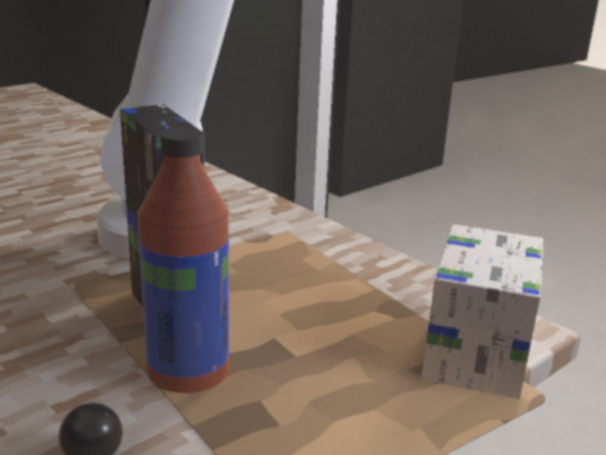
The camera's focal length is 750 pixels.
depth to the bottle near (185,271)	55.1 centimetres
depth to the box near (483,310)	58.3 centimetres
depth to point (413,345)	67.2 centimetres
depth to the ball near (90,433)	49.7 centimetres
depth to point (206,109)	171.7 centimetres
depth to point (423,369)	62.0 centimetres
